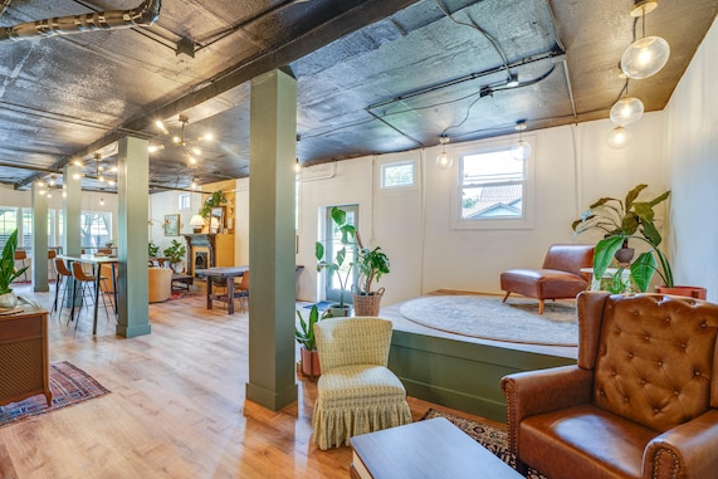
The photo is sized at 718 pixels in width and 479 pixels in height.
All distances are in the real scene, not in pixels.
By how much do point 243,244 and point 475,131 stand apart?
6.01 metres

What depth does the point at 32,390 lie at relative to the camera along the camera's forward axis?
244 centimetres

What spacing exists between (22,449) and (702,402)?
3717 mm

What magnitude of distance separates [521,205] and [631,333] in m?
3.36

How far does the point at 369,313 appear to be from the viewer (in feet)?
12.7

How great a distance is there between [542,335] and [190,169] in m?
7.21

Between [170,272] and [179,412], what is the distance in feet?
16.6

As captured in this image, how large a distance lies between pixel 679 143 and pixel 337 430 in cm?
408

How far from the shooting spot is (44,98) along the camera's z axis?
138 inches

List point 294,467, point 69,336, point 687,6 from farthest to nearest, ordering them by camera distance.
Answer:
point 69,336
point 687,6
point 294,467

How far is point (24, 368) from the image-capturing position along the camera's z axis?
2.41m

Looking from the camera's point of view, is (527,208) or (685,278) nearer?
(685,278)

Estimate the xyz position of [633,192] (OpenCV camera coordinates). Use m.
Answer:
(2.80, -0.47, 3.50)

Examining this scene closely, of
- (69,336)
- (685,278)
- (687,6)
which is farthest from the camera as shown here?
(69,336)

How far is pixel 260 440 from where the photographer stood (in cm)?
214

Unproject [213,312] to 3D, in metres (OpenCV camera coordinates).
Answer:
(-2.67, 1.33, 5.86)

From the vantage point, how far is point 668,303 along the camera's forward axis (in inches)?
69.1

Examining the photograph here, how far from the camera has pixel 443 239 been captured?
5.46 metres

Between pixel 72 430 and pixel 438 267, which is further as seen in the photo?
pixel 438 267

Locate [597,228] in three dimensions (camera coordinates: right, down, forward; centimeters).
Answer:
(307, -14, 438)

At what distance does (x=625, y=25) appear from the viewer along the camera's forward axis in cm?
245

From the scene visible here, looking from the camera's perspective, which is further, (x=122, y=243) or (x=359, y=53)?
(x=122, y=243)

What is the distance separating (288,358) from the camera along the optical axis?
2.64 meters
